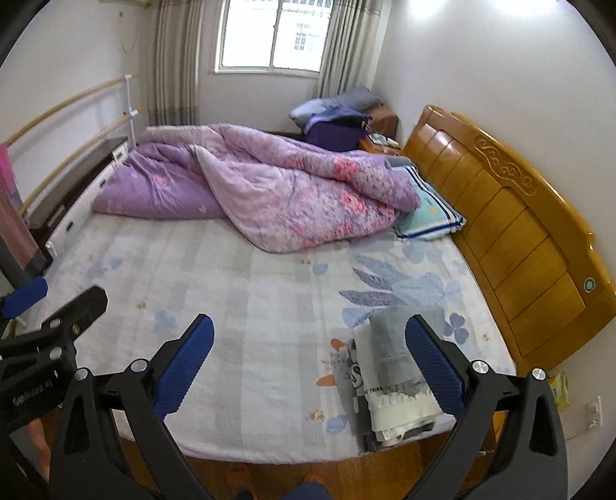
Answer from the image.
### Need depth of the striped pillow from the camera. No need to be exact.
119cm

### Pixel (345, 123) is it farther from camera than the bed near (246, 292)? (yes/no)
Yes

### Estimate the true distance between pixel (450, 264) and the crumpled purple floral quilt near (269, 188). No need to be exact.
96cm

